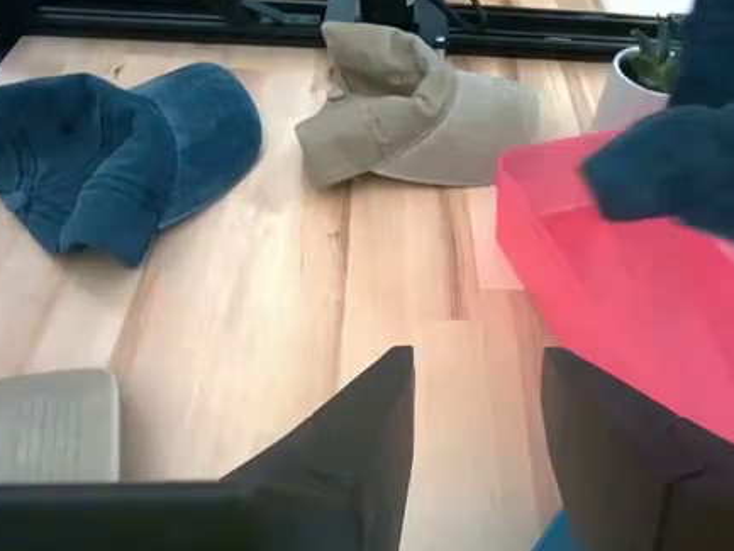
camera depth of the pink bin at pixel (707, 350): 33.7 centimetres.
